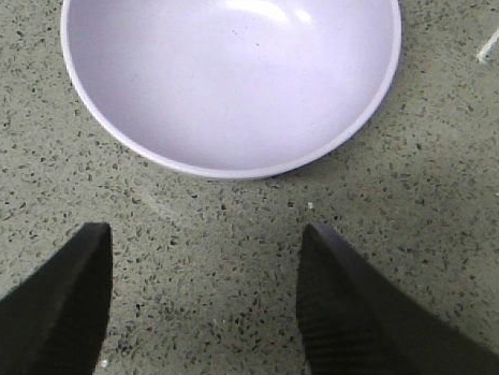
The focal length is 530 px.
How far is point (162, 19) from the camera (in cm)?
25.9
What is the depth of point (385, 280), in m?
0.092
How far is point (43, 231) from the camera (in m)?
0.239
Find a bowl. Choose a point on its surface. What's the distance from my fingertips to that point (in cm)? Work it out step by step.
Where the fingertips would meet: pixel (208, 264), depth ≈ 12.0 cm
Bowl: pixel (231, 30), depth ≈ 26.4 cm
Forward = object depth − fingertip depth = 26.4 − 12.0 = 14.4 cm
Right of the fingertips ≈ 1.1 cm
Down from the fingertips ≈ -8.0 cm
Total distance = √(forward² + right² + down²) = √(14.4² + 1.1² + (-8.0)²) = 16.5 cm
